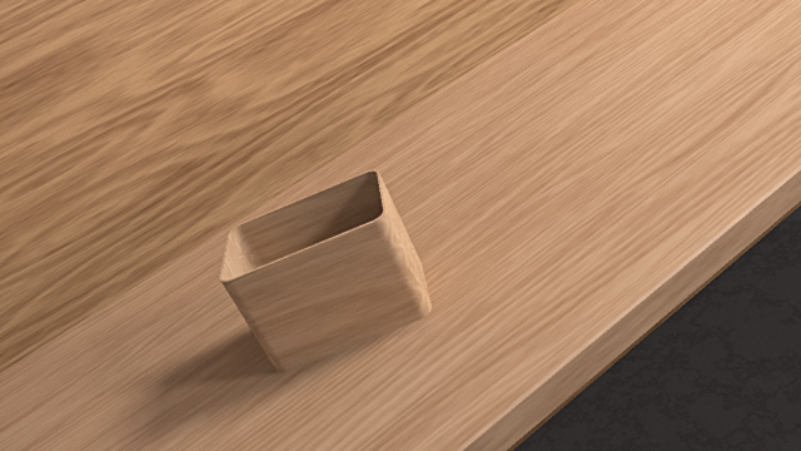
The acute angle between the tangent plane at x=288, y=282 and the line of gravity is 0 degrees.
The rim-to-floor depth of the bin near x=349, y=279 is 0.098 m.
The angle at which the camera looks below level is 28 degrees.
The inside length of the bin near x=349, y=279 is 0.139 m.
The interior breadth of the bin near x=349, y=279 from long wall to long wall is 0.090 m.
